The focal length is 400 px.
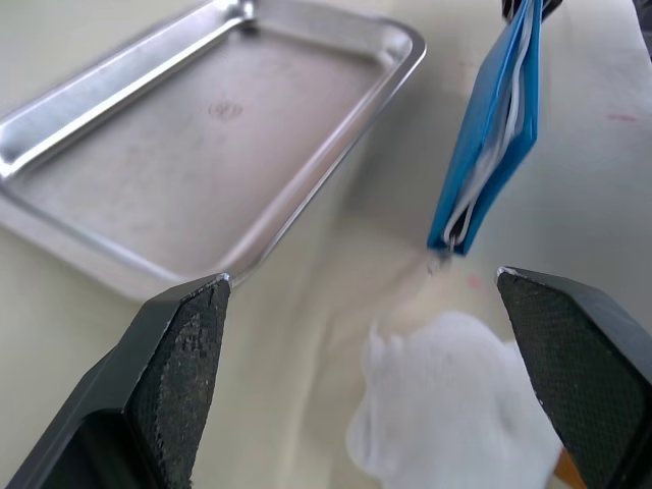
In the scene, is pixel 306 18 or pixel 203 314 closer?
pixel 203 314

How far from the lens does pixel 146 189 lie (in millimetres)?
250

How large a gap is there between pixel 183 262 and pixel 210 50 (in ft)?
0.75

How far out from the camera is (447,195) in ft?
0.58

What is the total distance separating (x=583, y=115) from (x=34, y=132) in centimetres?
39.2

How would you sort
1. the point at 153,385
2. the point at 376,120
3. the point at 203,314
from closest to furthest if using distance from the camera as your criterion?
the point at 153,385 < the point at 203,314 < the point at 376,120

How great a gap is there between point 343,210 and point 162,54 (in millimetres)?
210

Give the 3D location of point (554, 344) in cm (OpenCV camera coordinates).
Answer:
(4.5, 2.0, 7.9)

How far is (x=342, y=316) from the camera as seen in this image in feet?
0.67

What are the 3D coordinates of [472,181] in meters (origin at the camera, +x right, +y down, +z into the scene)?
(0.061, -0.026, 0.168)

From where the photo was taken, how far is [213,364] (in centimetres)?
8.9

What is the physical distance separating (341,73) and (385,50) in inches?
1.64

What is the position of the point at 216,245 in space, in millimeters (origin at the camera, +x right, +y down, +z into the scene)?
(-63, 1, 228)

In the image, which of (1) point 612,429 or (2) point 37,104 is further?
(2) point 37,104

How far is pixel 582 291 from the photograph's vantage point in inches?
2.98

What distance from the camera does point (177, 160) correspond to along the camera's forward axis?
0.874ft

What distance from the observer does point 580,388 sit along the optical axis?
0.232ft

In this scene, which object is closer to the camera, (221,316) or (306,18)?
(221,316)

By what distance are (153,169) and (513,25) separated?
21.9 centimetres

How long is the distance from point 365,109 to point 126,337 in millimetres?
244

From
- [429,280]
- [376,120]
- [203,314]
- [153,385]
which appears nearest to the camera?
[153,385]

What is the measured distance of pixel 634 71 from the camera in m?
0.34

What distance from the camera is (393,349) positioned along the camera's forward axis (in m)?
0.18
